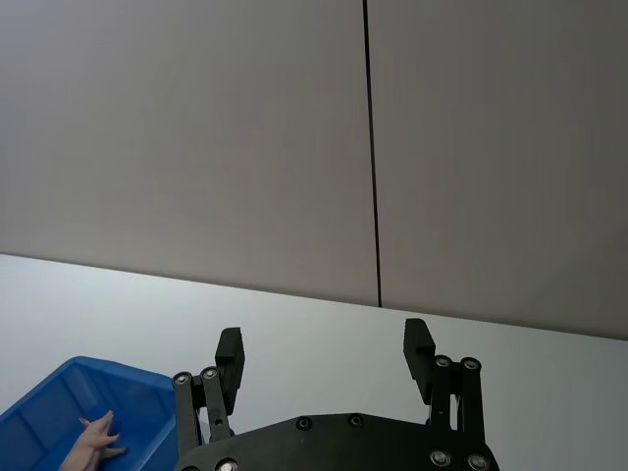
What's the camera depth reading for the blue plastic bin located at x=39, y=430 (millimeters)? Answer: about 391mm
